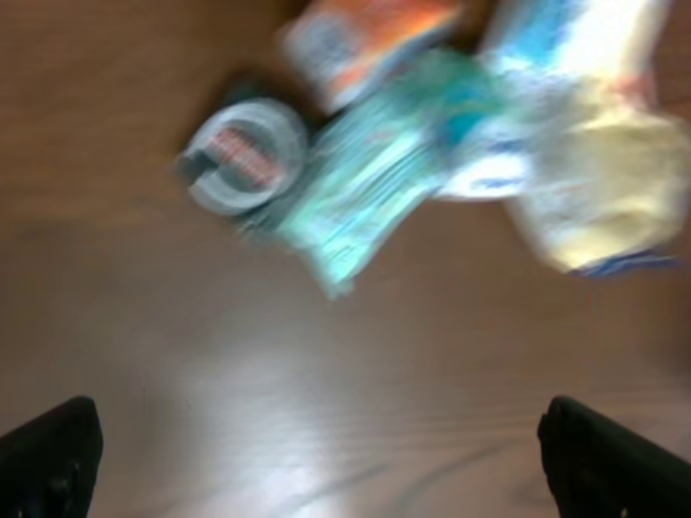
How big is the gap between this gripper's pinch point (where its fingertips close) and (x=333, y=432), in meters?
0.236

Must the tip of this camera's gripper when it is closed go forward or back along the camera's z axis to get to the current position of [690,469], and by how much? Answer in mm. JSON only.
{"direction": "back", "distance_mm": 28}

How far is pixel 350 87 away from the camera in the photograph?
245 millimetres

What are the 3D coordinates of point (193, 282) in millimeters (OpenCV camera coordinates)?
(-94, 15, 282)

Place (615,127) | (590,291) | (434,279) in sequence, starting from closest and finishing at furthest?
1. (615,127)
2. (434,279)
3. (590,291)

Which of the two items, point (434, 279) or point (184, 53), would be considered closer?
point (184, 53)

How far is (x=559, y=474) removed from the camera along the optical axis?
0.299 feet

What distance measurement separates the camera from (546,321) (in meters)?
0.334

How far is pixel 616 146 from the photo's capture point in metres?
0.235

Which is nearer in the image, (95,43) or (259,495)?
(95,43)

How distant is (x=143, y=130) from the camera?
0.860ft

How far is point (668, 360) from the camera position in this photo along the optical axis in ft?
1.179

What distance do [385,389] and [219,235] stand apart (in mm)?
150

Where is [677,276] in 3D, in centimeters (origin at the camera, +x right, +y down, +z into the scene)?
(23.8, 1.3, 34.9)

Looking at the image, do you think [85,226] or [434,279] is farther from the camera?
[434,279]

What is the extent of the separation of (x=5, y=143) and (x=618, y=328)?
1.362 ft

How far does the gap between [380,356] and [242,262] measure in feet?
0.362

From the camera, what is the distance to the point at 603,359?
348 mm

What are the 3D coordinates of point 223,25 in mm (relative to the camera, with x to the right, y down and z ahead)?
(-70, -134, 262)

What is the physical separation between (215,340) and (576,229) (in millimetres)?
212

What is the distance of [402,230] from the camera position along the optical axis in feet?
0.992

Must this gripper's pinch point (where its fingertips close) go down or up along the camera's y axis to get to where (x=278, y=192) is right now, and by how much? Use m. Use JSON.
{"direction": "up", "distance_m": 0.069}

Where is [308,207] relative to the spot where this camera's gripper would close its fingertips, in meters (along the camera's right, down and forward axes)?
(-0.013, -0.062, 0.163)

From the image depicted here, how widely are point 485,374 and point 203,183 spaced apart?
0.748 feet

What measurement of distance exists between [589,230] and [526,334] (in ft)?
0.408

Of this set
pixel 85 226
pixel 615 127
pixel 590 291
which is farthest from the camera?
pixel 590 291

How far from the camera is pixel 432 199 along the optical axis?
303 mm
